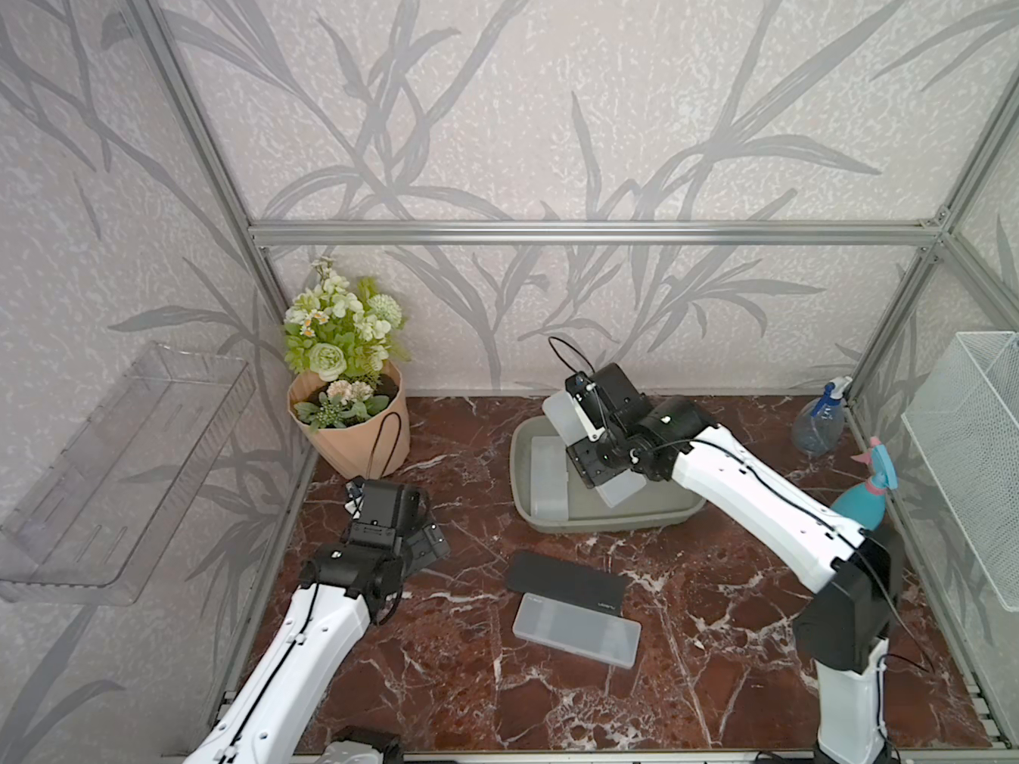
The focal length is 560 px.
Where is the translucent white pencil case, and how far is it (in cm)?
(548, 476), 106.6 cm
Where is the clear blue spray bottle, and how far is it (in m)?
(818, 430), 1.149 m
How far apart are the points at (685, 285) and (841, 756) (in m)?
0.80
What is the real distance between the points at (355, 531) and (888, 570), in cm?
53.5
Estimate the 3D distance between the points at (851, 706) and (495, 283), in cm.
87.2
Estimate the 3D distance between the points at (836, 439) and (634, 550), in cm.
48.1
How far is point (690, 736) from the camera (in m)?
0.80
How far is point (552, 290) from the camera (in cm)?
108.0
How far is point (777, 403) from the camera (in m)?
1.23
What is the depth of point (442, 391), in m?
1.26
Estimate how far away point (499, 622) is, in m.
0.91
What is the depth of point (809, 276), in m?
1.06
